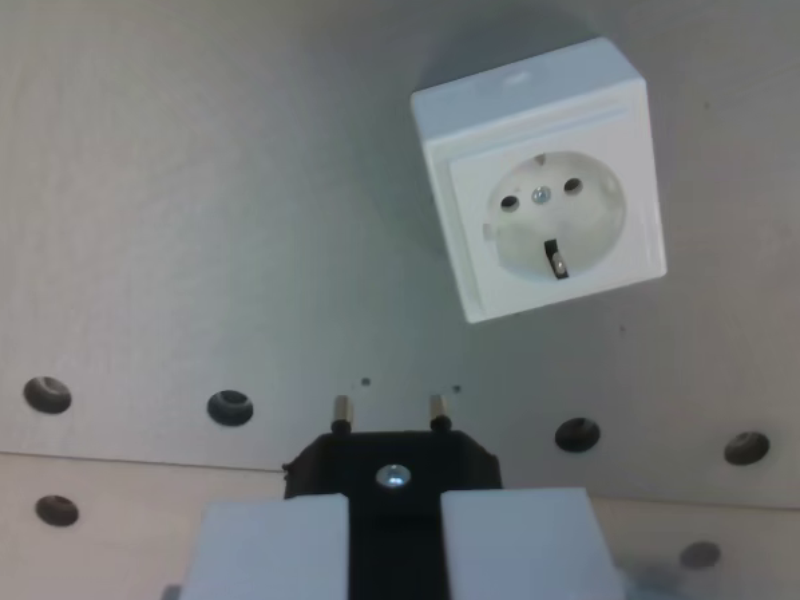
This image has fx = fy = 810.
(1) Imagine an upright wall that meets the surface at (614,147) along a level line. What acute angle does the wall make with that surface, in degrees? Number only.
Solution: 83
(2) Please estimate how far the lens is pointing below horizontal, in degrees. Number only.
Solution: 61
